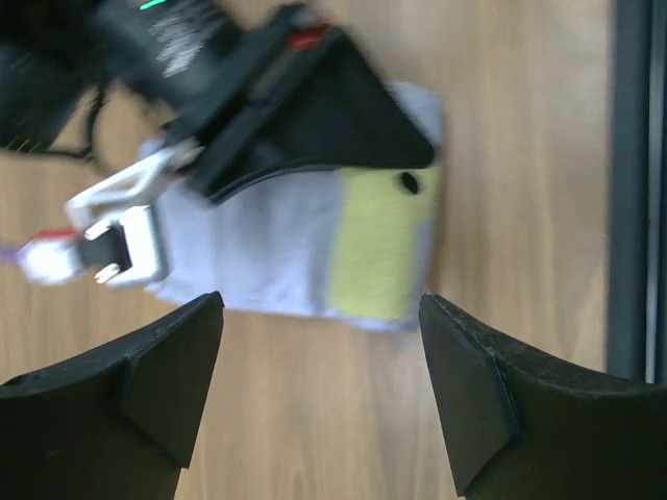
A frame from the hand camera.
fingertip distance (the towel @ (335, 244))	7.7 cm
